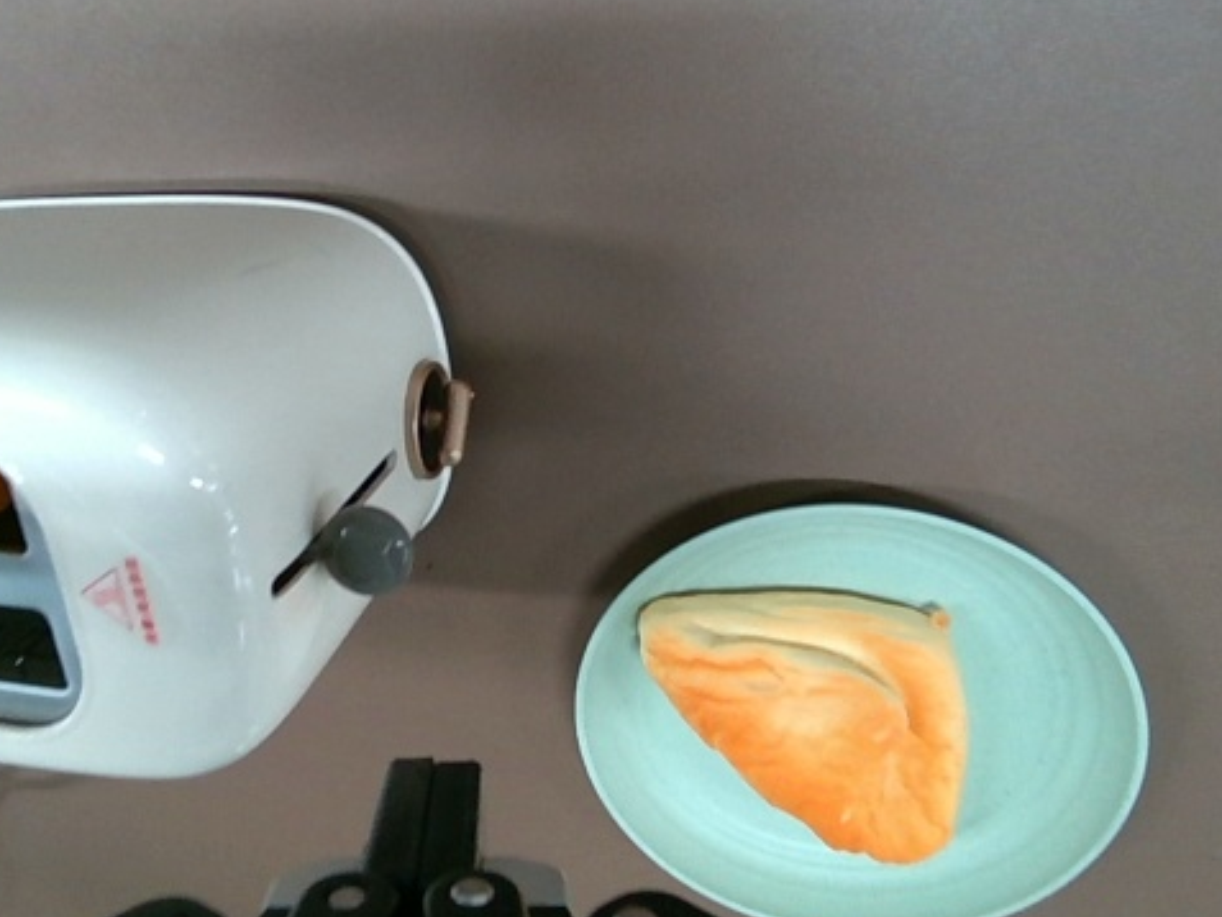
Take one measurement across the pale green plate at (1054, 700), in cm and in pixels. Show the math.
True size ~ 20.0 cm
Edge pixels: (577, 721), (1146, 721)
Size in pixels = 1146 - 577 = 569 px
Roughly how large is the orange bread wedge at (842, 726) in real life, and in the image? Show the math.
True size ~ 9.6 cm
Edge pixels: (690, 726), (967, 726)
Size in pixels = 967 - 690 = 277 px
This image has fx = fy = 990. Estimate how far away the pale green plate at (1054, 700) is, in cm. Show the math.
Distance from the camera = focal length * true size / size in pixels = 990 * 20.0 / 569 = 34.8 cm
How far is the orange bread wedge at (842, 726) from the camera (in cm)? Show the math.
Distance from the camera = focal length * true size / size in pixels = 990 * 9.6 / 277 = 34.3 cm
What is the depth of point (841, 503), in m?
0.350
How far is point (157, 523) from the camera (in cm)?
22.0
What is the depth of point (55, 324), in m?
0.228
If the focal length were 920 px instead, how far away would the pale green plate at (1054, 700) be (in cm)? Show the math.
Distance from the camera = focal length * true size / size in pixels = 920 * 20.0 / 569 = 32.3 cm
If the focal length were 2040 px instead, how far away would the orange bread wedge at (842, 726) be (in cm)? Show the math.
Distance from the camera = focal length * true size / size in pixels = 2040 * 9.6 / 277 = 70.7 cm
